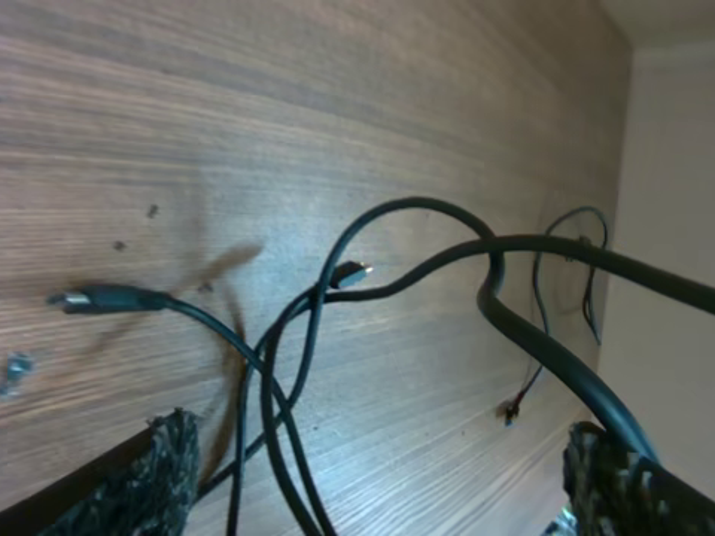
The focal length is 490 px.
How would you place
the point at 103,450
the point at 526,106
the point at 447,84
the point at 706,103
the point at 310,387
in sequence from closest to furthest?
1. the point at 103,450
2. the point at 310,387
3. the point at 447,84
4. the point at 526,106
5. the point at 706,103

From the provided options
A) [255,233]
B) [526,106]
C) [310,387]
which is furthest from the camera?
[526,106]

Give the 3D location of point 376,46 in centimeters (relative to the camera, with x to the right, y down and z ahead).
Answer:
(1.3, -15.4, 33.5)

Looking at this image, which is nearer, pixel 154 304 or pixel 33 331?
pixel 33 331

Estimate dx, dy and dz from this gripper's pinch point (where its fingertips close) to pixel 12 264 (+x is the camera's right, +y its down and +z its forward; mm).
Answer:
(-144, -35, 108)

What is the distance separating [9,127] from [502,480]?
59.7 centimetres

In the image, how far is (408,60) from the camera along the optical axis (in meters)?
0.362

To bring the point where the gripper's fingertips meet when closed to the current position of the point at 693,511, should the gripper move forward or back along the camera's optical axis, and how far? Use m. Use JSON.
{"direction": "back", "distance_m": 0.036}

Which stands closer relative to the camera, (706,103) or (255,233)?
(255,233)

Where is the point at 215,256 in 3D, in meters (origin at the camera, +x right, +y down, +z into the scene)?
(-0.077, -0.006, 0.268)

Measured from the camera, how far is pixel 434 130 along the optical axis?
39.6cm

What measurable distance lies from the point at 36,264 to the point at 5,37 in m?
0.088

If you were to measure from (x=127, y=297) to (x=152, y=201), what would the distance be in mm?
47

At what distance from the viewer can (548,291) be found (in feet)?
2.042

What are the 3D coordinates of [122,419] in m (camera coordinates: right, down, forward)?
(-0.114, 0.074, 0.242)

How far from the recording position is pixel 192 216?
0.839 ft

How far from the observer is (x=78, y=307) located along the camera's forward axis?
22.2 cm

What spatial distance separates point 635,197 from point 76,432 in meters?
0.841

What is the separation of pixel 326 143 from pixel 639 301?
27.59 inches

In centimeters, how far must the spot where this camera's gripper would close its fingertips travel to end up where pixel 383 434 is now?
32.0

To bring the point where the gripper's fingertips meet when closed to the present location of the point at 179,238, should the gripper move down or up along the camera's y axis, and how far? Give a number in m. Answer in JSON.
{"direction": "up", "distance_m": 0.049}

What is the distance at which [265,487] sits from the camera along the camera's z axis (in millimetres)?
313

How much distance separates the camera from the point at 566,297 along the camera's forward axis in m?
0.672

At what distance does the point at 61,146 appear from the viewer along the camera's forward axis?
210mm

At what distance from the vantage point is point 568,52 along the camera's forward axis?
0.572 m

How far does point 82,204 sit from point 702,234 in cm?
83.1

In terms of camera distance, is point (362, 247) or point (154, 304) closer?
point (154, 304)
